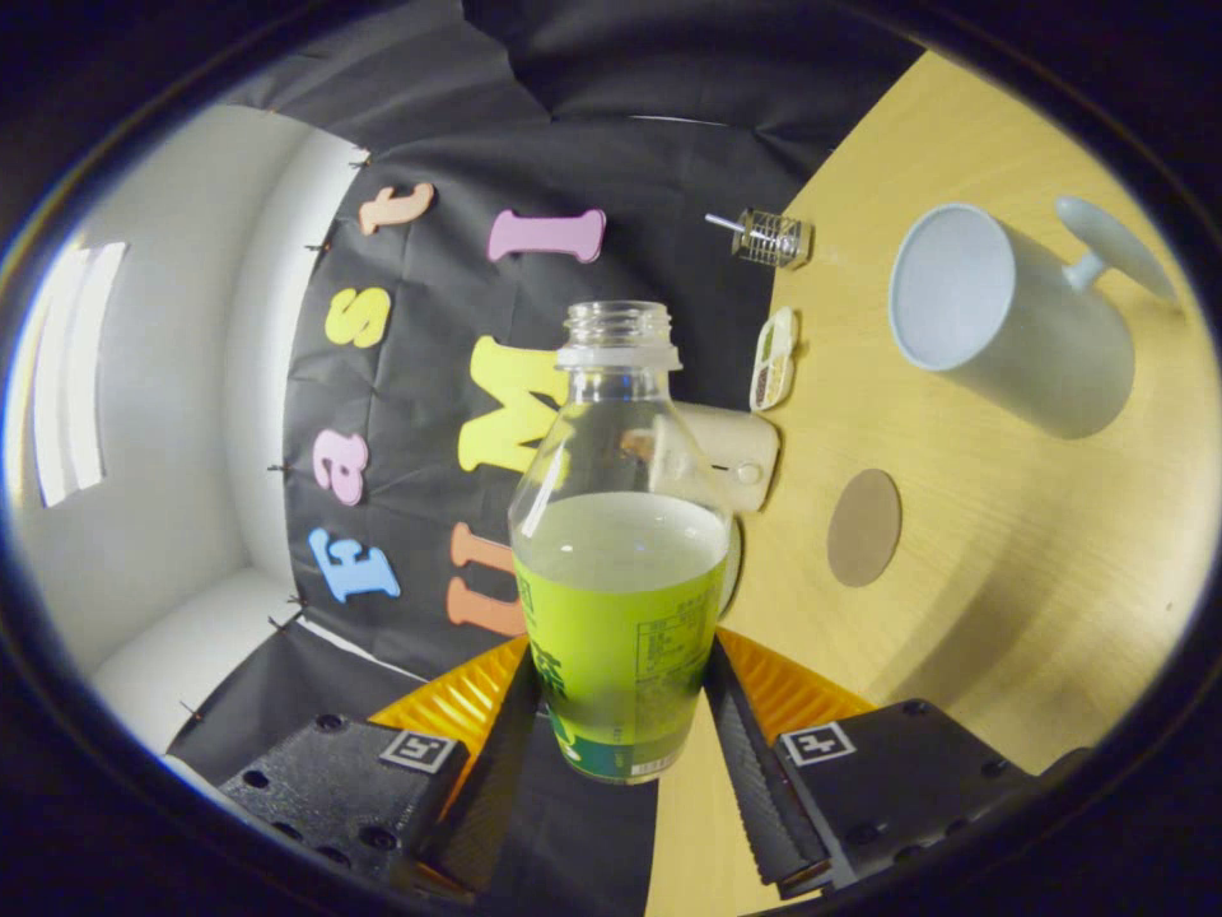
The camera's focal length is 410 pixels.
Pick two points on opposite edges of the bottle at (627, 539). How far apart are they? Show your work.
Physical size ≈ 5.4 cm
Opposite edges: (514, 558), (731, 523)
Size in the image = √((731 - 514)² + (558 - 523)²) = 220 px
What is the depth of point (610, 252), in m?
0.75
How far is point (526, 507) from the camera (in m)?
0.10
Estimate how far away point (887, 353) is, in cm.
30.0
